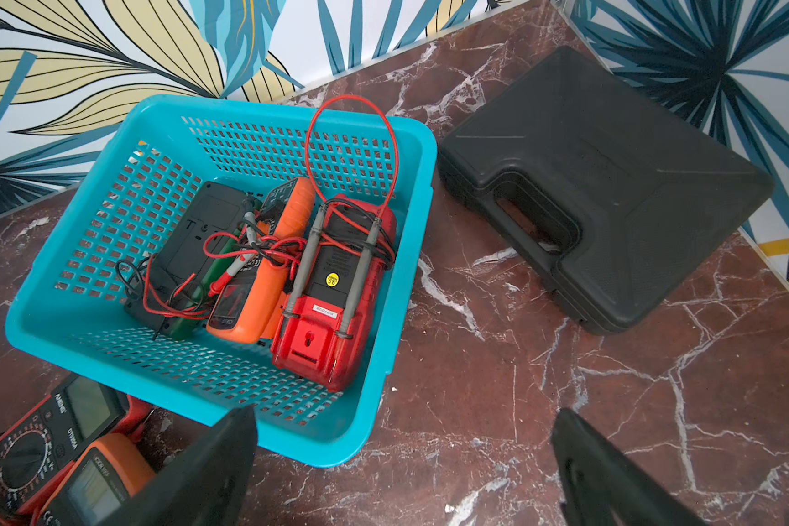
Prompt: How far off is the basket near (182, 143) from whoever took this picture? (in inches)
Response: 15.0 inches

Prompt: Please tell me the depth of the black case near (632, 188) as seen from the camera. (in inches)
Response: 10.7 inches

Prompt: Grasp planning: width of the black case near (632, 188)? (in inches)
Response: 8.9 inches

